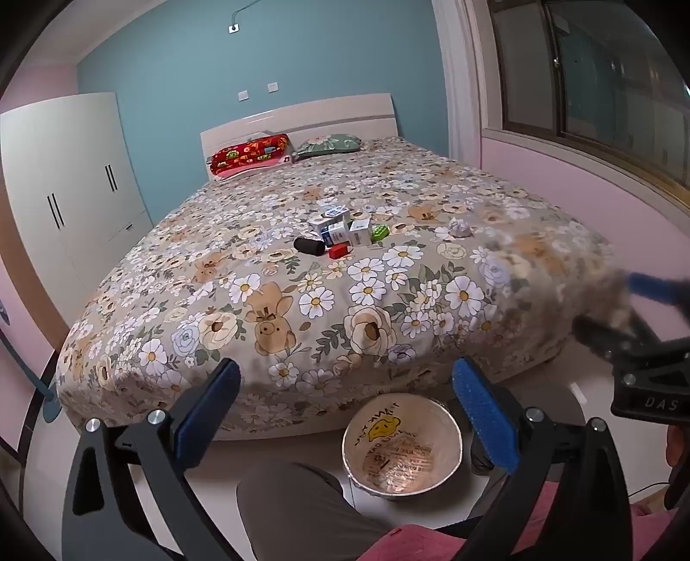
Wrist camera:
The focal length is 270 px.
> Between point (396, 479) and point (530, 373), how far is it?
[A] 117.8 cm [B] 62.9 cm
B
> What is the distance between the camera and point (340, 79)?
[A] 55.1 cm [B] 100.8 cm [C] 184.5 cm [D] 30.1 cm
C
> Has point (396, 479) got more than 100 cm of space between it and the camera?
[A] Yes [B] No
B
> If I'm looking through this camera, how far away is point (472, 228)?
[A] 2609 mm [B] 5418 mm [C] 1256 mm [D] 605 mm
D
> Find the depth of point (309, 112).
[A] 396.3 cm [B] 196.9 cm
B
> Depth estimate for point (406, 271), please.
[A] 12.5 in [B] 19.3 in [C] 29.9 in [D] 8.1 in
B
